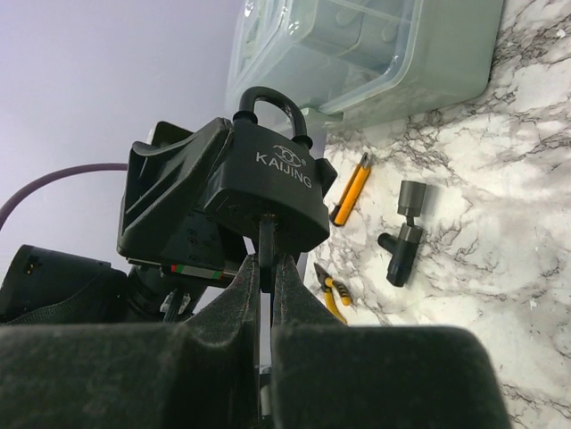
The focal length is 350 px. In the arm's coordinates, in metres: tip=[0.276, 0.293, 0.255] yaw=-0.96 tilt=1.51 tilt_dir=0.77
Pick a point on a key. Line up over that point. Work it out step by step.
Key: pixel (265, 238)
Spot straight below the gripper: right of the image
Error right in the image ≈ 0.006 m (measured in the arm's xy plane; from this camera angle, the point appears left of the landing spot)
Error up in the image ≈ 0.008 m
Image right, in the arm's axes = (cos(yaw), sin(yaw)) = (cos(-0.96), sin(-0.96)) = (0.574, -0.819)
Image up, in the arm's axes = (-sin(yaw), cos(yaw)) = (0.819, 0.574)
Move = error right * image right + error up * image up = 0.006 * (0.574, -0.819) + 0.008 * (0.819, 0.574) = (0.010, 0.000) m
Goal = tip + move = (0.276, 0.293) + (0.010, 0.000) = (0.286, 0.293) m
Length of the move = sqrt(0.010^2 + 0.000^2) = 0.010 m
Lined up before moving (within 0.02 m)? 0.010 < 0.02, so yes
